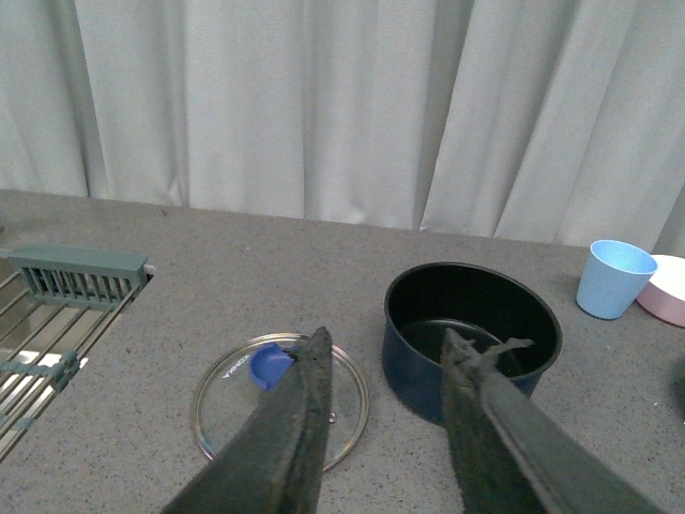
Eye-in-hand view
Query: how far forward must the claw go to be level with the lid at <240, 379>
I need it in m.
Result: 0.241 meters
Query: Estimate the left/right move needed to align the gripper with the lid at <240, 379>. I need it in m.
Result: left 0.114 meters
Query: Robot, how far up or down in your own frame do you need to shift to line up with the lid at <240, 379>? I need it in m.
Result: down 0.255 meters
